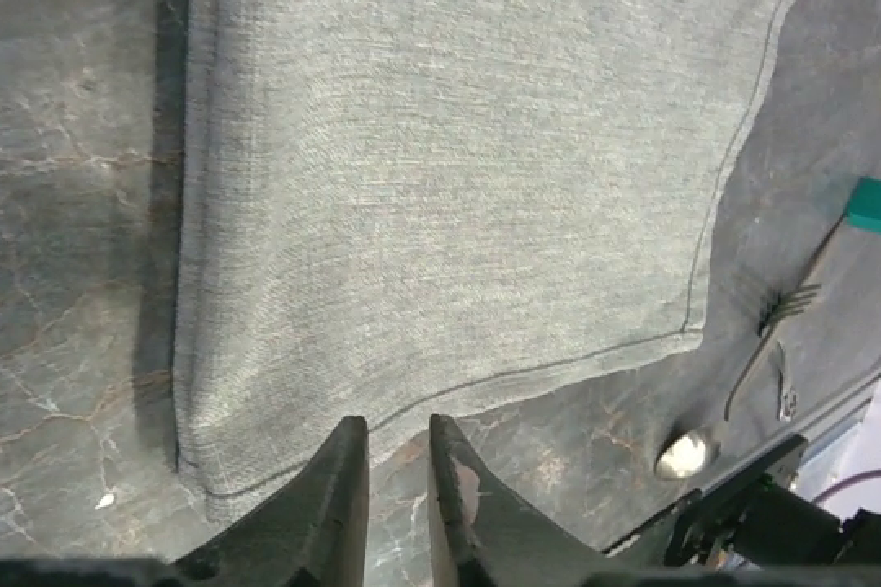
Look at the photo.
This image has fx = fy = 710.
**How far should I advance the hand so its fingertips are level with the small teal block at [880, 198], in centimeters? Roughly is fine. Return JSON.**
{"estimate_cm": 26}

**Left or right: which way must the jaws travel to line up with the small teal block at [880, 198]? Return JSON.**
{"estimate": "right"}

